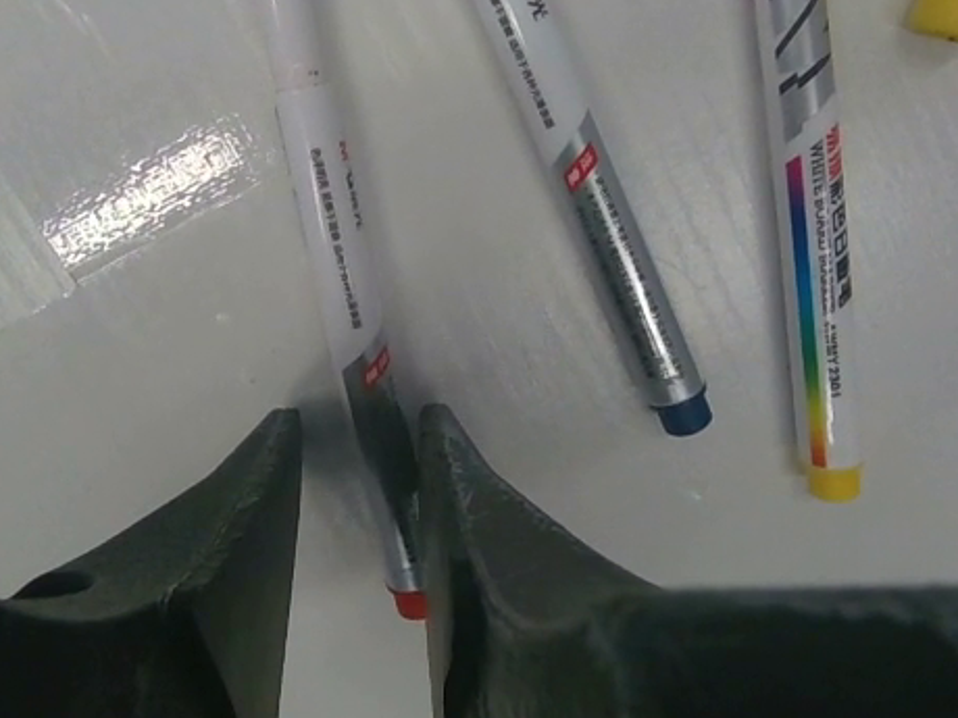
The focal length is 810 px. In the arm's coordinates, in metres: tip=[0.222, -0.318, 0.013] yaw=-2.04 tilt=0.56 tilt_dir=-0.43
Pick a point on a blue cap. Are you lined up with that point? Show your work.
Blue cap: pixel (688, 419)
Spot straight below the gripper: (359, 422)
Gap right in the picture ≈ 0.059 m
Gap up in the picture ≈ 0.004 m
Picture right, in the arm's axes = (cos(yaw), sin(yaw)) = (cos(-2.04), sin(-2.04)) = (-0.452, -0.892)
Picture up, in the arm's axes = (-sin(yaw), cos(yaw)) = (0.892, -0.452)
Move = gap right · picture right + gap up · picture up = 0.059 · (-0.452, -0.892) + 0.004 · (0.892, -0.452) = (-0.023, -0.054) m
New position = tip + move = (0.222, -0.318) + (-0.023, -0.054) = (0.199, -0.372) m
Distance to move = √((-0.023)² + (-0.054)²) = 0.059 m
Lined up (within 0.02 m)? 0.059 ≥ 0.02, so no
